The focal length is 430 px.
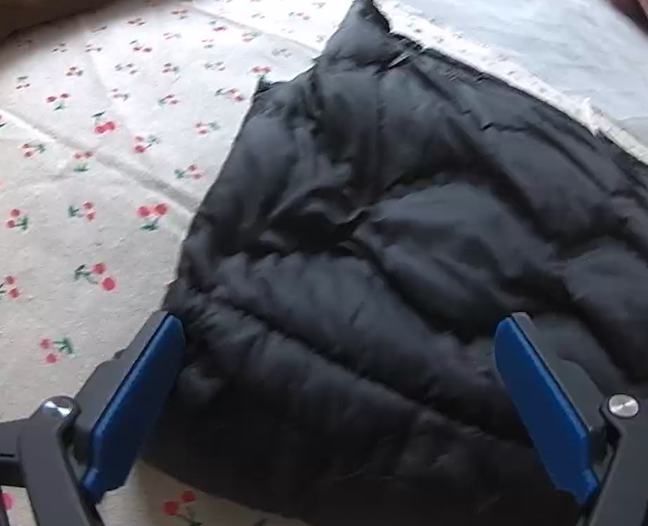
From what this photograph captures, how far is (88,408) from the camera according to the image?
7.1cm

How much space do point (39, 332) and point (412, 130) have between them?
177mm

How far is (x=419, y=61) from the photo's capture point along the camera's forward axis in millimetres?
206

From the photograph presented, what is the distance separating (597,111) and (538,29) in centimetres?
19.0

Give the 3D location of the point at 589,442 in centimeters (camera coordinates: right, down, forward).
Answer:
(4.9, 3.5, 6.4)

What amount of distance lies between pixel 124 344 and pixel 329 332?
0.087 m

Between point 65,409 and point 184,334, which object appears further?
point 184,334

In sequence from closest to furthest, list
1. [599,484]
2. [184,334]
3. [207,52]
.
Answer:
[599,484] < [184,334] < [207,52]

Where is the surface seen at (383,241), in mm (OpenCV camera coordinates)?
(21, -7, 150)

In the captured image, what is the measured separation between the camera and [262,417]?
0.354 feet

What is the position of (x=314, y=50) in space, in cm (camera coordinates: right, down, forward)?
(-0.8, -16.4, 30.2)

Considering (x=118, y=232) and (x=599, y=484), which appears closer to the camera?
(x=599, y=484)

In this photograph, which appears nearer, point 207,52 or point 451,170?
point 451,170

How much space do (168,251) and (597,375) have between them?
182 millimetres

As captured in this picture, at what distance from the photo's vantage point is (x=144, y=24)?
25.7cm

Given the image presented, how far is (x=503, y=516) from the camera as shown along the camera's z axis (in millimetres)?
119

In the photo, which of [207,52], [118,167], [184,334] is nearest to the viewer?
[184,334]

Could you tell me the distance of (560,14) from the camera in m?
0.635

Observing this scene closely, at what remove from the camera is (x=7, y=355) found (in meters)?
0.132

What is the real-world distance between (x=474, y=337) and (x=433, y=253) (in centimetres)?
3.3

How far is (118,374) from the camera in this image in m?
0.082

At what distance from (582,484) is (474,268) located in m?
0.094

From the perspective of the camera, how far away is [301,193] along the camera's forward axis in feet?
0.482
